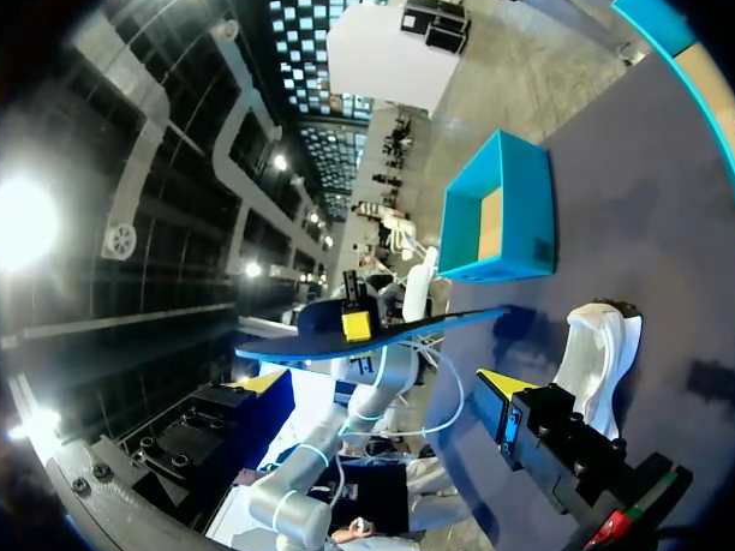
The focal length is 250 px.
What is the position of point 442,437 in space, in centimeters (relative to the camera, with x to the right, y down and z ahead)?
(26.1, 58.5, 74.6)

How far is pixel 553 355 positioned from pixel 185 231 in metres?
5.636

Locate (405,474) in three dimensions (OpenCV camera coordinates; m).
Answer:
(0.158, 0.924, 0.896)

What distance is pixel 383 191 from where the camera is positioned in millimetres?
7238

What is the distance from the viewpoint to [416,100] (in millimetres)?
4929

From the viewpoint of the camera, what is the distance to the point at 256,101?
462.5 cm

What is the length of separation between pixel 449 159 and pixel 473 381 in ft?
13.064

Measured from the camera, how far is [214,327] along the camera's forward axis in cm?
547.7

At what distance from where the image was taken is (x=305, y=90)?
535.8 cm

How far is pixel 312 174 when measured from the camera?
26.083 ft

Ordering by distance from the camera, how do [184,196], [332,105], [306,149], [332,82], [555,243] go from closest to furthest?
[555,243], [184,196], [332,82], [332,105], [306,149]

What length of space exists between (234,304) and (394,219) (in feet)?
17.156

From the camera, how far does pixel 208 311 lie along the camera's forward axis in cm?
524.4

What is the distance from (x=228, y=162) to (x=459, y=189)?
225.86 inches

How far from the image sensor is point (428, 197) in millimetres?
4868

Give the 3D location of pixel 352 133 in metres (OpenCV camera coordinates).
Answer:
(-0.512, -4.267, 6.773)

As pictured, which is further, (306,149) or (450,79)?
(306,149)

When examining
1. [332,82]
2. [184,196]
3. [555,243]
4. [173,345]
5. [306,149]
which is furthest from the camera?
[306,149]

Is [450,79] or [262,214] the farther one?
[262,214]

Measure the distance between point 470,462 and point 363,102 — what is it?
7438 millimetres

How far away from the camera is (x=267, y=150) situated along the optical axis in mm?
5904

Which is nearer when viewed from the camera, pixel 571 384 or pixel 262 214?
pixel 571 384

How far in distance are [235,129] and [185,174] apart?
65.10 inches
